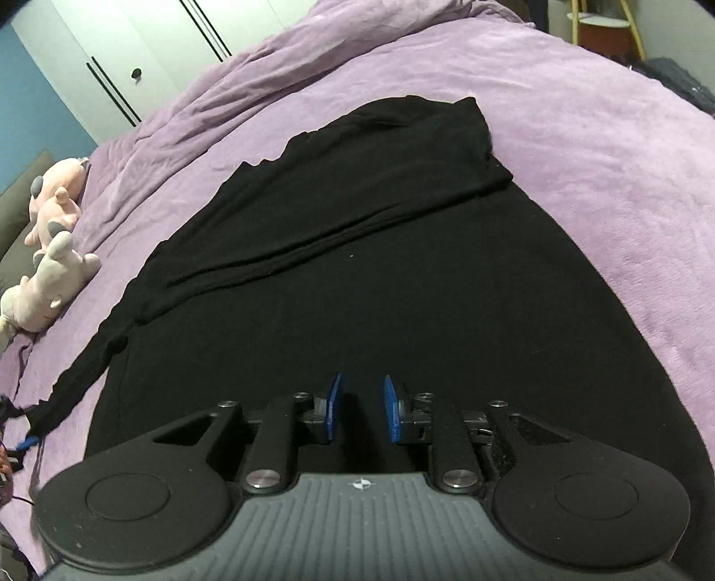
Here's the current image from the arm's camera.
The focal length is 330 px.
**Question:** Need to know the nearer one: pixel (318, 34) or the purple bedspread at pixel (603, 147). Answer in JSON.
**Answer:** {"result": "purple bedspread at pixel (603, 147)"}

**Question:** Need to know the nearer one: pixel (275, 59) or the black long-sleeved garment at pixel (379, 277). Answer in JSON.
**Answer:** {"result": "black long-sleeved garment at pixel (379, 277)"}

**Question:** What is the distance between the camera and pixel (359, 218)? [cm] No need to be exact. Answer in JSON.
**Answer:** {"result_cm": 25}

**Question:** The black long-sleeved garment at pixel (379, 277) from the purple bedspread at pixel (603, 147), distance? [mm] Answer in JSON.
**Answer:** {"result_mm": 211}

